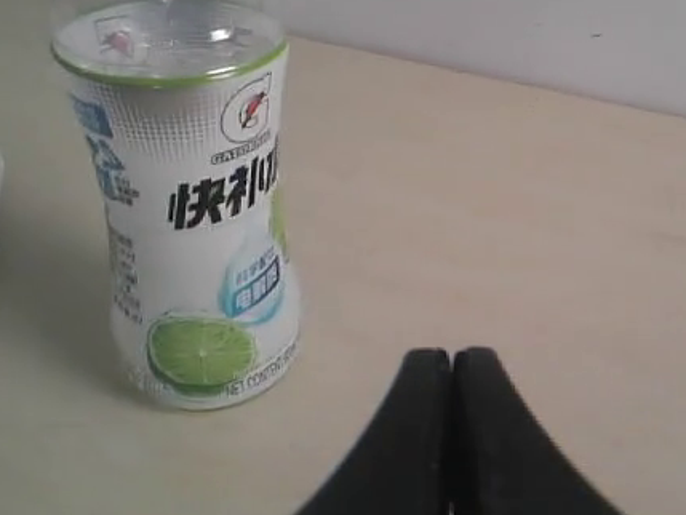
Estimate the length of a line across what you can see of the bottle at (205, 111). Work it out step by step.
Physical size ~ 6.1 cm
Edge pixels: (82, 133), (280, 98)
Size in the image = sqrt((280 - 82)**2 + (133 - 98)**2) = 201 px
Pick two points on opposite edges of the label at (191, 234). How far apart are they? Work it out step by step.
Physical size ~ 5.9 cm
Edge pixels: (110, 245), (282, 222)
Size in the image = sqrt((282 - 110)**2 + (245 - 222)**2) = 174 px
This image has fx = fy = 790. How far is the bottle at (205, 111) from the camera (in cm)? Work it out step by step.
Depth = focal length * physical size / size in the image = 790 * 6.1 / 201 = 24.0 cm
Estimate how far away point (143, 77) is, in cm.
22.6
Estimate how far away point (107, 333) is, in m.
0.337
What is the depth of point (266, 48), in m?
0.248
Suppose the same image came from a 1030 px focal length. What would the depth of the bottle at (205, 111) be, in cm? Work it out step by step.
Depth = focal length * physical size / size in the image = 1030 * 6.1 / 201 = 31.3 cm
